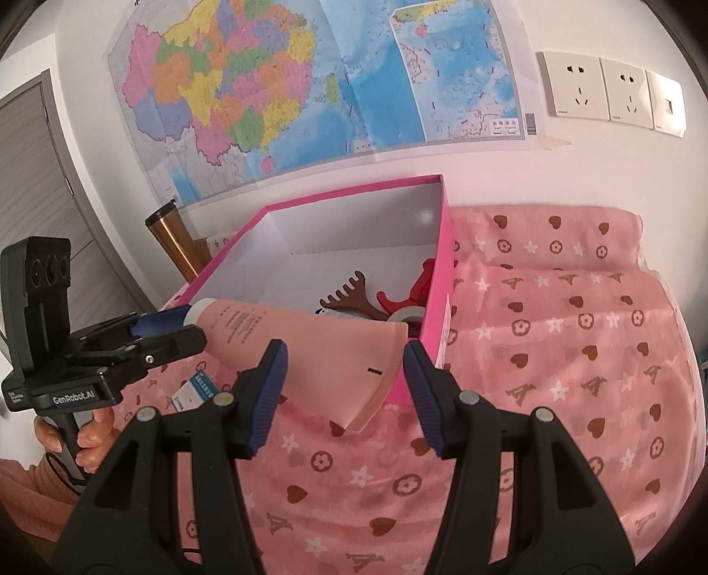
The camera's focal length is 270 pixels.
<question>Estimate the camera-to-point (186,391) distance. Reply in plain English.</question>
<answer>Relative to the camera, point (186,391) sits at a depth of 286 mm.</answer>
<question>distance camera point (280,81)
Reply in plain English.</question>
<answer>The estimated depth of point (280,81) from the camera is 326 mm.</answer>
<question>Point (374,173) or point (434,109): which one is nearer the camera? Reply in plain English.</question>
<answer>Of point (374,173) and point (434,109), nearest the camera position is point (434,109).</answer>
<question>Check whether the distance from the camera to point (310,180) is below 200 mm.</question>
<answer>Nope</answer>
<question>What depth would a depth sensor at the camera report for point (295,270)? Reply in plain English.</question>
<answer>The estimated depth of point (295,270) from the camera is 453 mm.</answer>
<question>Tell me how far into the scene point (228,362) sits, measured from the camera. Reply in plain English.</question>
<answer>The estimated depth of point (228,362) from the camera is 156 mm.</answer>
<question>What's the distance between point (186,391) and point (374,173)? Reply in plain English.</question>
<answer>Point (374,173) lies at a distance from point (186,391) of about 399 mm.</answer>
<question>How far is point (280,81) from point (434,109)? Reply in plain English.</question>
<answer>The vector from point (280,81) to point (434,109) has a length of 231 mm.</answer>
